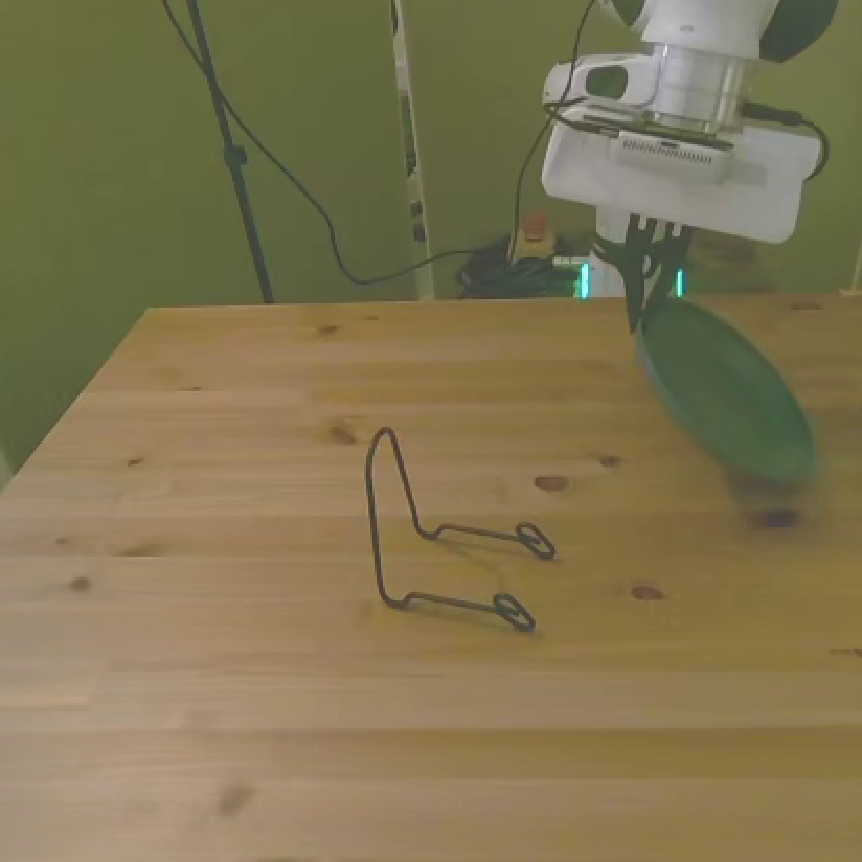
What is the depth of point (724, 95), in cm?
57.1
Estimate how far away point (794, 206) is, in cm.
59.9
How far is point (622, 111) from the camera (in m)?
0.603
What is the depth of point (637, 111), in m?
0.591
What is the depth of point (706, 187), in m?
0.612
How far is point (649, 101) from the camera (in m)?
0.582
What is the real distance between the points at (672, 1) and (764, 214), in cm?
16.6
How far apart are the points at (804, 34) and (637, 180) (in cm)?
18.2
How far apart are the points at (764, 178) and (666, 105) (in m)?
0.093
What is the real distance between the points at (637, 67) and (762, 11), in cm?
9.2
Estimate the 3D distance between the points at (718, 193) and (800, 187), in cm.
5.8
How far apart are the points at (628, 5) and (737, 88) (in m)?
0.114
